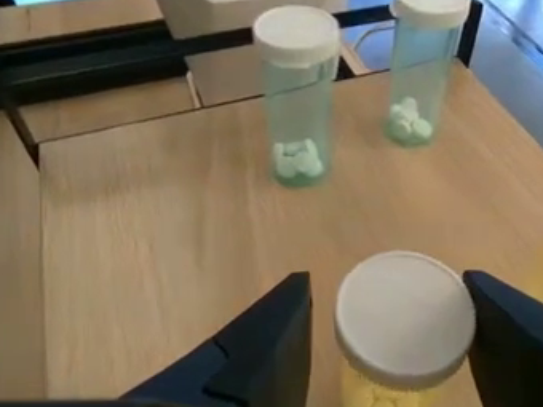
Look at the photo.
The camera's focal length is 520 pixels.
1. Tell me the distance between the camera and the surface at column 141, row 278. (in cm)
17.6 cm.
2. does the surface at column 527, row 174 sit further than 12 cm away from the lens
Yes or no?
Yes.
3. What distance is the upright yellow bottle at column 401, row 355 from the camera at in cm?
8.6 cm.
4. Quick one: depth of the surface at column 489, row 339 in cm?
8.5 cm.
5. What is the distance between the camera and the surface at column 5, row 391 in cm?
31.0 cm.
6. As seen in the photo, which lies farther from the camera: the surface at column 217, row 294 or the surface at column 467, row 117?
The surface at column 467, row 117.
